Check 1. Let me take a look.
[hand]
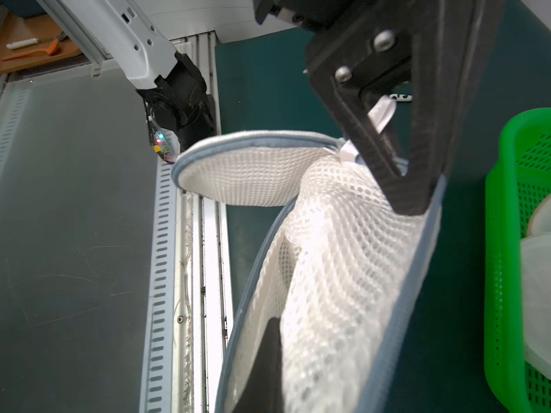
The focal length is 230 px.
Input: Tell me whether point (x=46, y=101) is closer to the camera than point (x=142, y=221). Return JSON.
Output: {"value": false}
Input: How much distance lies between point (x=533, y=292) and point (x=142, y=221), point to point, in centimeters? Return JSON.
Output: {"value_cm": 58.0}
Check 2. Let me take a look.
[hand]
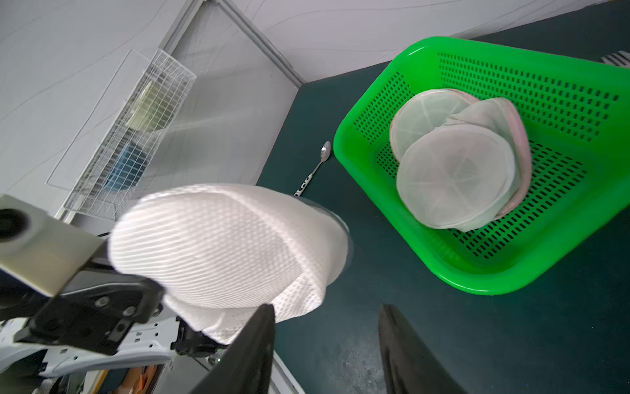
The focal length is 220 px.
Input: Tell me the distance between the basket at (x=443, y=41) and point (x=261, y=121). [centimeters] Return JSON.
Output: {"value_cm": 61.2}
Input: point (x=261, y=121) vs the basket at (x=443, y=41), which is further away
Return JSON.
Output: {"value": "point (x=261, y=121)"}
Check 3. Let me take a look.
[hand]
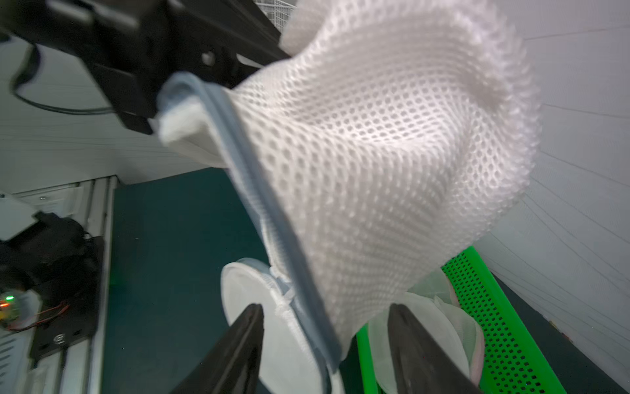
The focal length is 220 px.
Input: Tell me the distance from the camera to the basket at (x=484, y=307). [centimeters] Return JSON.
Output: {"value_cm": 40.7}
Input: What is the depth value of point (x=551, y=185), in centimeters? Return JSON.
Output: {"value_cm": 42.6}
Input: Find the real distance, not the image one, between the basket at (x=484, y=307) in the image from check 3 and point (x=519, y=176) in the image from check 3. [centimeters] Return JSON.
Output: {"value_cm": 42.9}
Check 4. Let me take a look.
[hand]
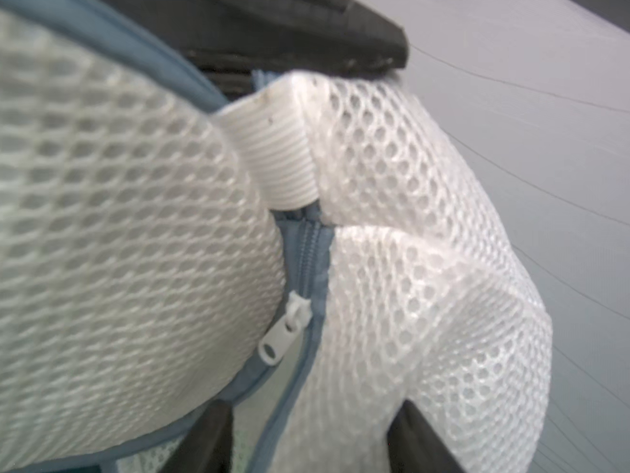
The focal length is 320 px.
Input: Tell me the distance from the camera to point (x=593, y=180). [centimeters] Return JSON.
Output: {"value_cm": 43.7}
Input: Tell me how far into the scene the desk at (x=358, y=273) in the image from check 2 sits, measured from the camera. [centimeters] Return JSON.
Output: {"value_cm": 42.1}
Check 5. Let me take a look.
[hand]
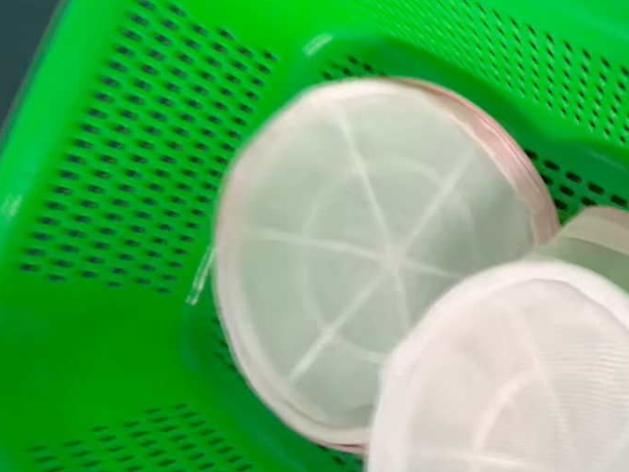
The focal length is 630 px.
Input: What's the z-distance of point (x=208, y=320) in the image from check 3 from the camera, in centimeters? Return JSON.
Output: {"value_cm": 38.7}
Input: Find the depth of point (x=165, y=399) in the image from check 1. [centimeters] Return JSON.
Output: {"value_cm": 31.7}
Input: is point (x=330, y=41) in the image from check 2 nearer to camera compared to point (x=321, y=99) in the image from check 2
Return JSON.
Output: {"value": true}
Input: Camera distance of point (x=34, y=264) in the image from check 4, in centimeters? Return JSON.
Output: {"value_cm": 6.1}
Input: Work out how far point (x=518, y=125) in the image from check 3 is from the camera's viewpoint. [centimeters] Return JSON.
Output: {"value_cm": 8.7}
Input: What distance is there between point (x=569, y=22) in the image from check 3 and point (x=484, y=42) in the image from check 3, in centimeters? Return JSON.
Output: {"value_cm": 49.1}
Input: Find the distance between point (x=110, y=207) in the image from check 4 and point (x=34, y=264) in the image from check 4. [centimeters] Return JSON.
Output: {"value_cm": 1.7}
